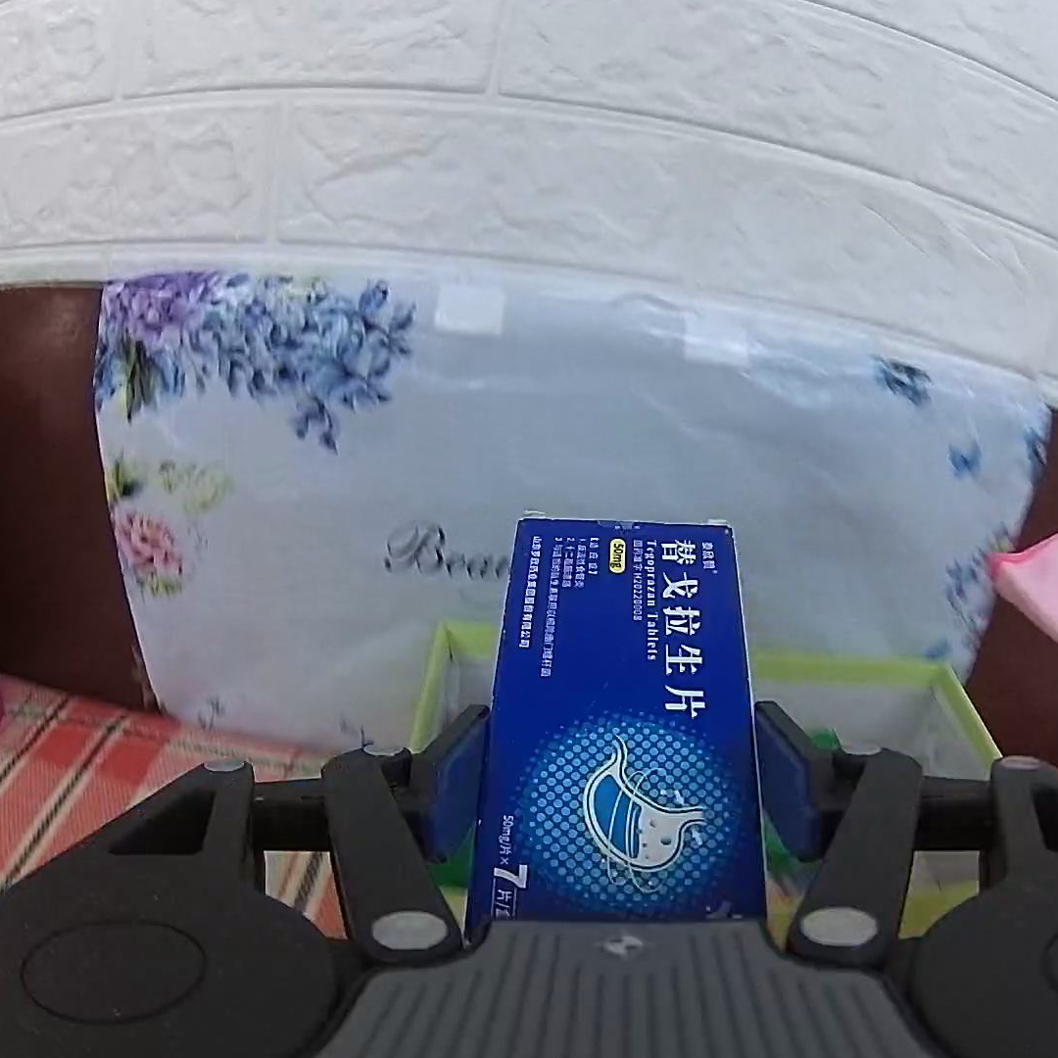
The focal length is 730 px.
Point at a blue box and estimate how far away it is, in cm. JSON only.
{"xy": [618, 791], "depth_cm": 12.7}
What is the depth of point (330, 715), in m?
0.37
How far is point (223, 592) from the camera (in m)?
0.33
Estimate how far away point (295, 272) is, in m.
0.29
